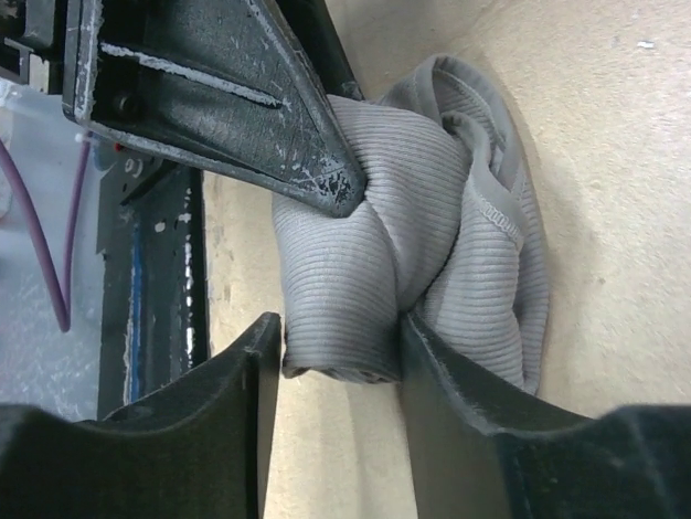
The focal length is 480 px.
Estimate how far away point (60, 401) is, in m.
0.364
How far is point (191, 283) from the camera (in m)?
0.267
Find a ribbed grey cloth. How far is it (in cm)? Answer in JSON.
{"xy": [435, 251], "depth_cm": 13.3}
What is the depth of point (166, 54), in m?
0.130
